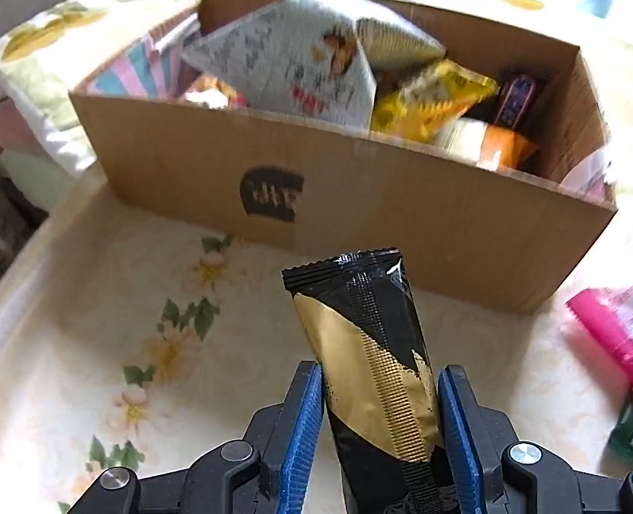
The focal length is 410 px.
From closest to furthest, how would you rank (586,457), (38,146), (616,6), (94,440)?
1. (586,457)
2. (94,440)
3. (38,146)
4. (616,6)

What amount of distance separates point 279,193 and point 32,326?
7.48 inches

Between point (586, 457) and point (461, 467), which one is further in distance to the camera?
point (586, 457)

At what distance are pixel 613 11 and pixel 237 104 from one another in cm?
144.6

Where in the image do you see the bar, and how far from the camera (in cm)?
(356, 317), 11.5 cm

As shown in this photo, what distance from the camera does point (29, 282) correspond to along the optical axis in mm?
217

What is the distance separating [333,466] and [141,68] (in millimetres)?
290

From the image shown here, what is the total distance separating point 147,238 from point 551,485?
273 millimetres

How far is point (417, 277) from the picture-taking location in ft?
0.73

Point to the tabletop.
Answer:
[66, 290]

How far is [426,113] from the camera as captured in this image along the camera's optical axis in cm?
18.8

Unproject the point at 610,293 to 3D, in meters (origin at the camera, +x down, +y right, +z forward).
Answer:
(0.021, 0.168, 0.196)

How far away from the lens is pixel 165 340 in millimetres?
231

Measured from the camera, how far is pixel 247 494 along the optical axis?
2.76 inches

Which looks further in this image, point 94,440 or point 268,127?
point 94,440

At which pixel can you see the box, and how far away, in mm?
[383, 196], 183 mm

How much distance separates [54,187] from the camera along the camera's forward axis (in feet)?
2.23

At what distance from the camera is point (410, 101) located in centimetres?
19.4

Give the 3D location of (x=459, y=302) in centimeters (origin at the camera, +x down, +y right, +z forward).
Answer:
(2.5, 7.9, 22.2)

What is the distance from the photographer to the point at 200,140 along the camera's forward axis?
0.669 feet
